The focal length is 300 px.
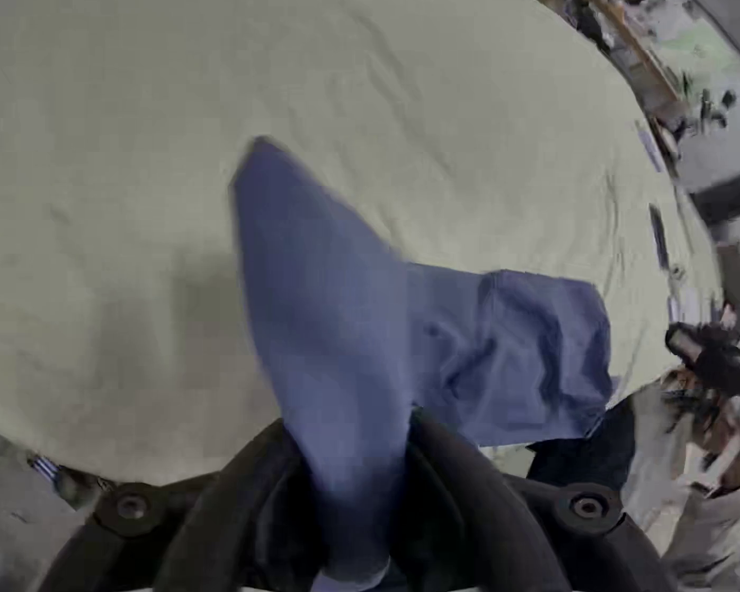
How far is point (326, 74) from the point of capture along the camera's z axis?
24.8 cm

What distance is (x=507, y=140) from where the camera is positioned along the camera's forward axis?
338 millimetres

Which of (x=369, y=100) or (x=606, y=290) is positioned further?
(x=606, y=290)

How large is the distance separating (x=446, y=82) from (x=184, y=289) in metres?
0.376

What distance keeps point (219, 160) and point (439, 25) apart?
41.4 centimetres

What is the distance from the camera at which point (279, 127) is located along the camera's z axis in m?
0.226

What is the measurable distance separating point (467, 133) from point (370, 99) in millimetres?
126

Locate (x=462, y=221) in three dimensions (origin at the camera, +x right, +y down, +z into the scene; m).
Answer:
(0.094, -0.074, 0.290)

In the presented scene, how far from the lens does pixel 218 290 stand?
20.1cm

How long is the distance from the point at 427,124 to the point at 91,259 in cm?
34.3

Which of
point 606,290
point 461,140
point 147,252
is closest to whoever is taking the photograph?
point 147,252

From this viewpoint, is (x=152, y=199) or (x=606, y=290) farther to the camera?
(x=606, y=290)

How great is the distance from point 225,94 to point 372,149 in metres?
0.148

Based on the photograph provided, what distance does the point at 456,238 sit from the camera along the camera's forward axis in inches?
11.18

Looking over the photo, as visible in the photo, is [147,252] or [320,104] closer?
[147,252]

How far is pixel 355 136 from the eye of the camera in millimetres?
253

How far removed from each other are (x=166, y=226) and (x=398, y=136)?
0.229 metres

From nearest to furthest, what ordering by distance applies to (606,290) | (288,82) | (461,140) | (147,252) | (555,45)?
1. (147,252)
2. (288,82)
3. (461,140)
4. (606,290)
5. (555,45)

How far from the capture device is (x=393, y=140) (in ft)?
0.882

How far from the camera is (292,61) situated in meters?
0.235

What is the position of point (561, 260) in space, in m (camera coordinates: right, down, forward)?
(0.254, -0.039, 0.349)

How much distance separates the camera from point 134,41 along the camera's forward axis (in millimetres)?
167

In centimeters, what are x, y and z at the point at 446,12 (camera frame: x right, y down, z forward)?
(14.2, -47.8, 35.1)
